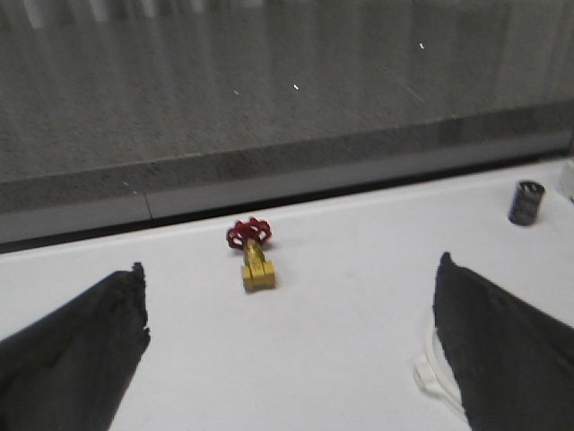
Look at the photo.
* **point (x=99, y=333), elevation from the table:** 28.5 centimetres.
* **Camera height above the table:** 35.6 centimetres.
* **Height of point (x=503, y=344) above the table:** 28.3 centimetres.
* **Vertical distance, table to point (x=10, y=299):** 0.0 centimetres.
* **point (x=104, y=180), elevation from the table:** 8.4 centimetres.
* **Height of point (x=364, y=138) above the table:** 9.1 centimetres.
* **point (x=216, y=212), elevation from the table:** 0.0 centimetres.
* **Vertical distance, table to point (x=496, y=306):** 28.6 centimetres.
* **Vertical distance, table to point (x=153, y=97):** 10.1 centimetres.
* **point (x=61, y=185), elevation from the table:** 8.6 centimetres.
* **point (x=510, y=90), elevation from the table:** 10.0 centimetres.
